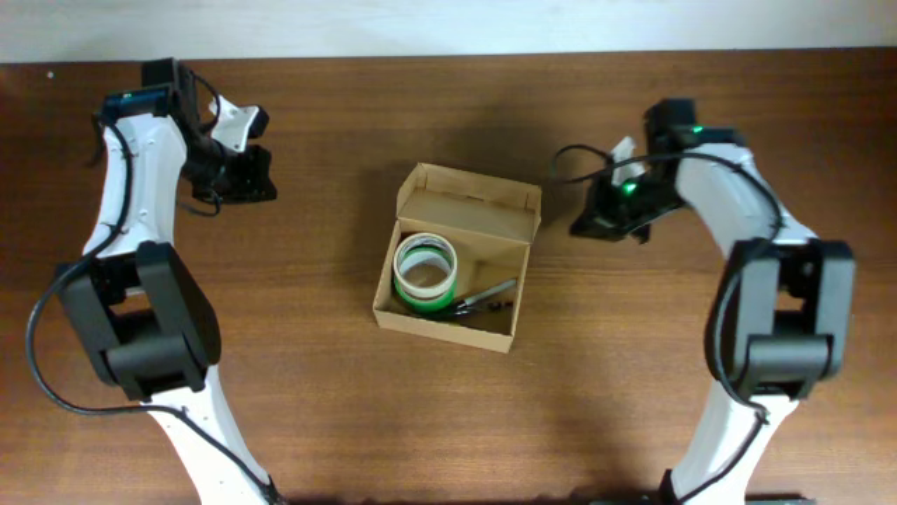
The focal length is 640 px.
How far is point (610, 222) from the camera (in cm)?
82.9
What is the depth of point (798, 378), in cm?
52.8
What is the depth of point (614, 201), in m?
0.826
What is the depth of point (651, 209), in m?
0.802
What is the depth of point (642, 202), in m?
0.793
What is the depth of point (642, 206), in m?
0.796
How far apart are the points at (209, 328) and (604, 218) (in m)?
0.498
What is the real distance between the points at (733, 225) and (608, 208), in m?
0.262
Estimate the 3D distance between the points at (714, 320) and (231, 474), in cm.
48.0
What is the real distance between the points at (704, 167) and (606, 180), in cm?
20.7
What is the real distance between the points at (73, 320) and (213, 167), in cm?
29.1
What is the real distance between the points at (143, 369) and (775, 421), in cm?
55.3
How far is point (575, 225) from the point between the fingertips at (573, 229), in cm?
1.0
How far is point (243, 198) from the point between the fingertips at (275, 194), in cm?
8.5
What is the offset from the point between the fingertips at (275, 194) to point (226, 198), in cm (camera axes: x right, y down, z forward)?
-3.8, 1.3, -9.0
